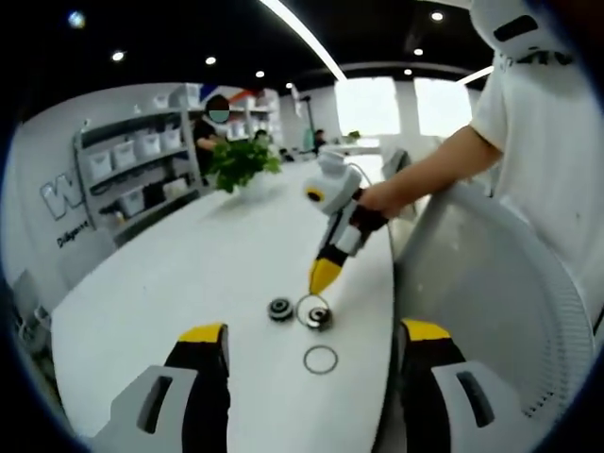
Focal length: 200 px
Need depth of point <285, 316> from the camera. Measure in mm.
280
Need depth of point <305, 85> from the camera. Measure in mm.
4480
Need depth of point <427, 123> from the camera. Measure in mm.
3880
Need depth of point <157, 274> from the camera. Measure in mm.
447
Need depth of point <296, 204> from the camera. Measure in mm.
767
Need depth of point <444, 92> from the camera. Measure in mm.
3269
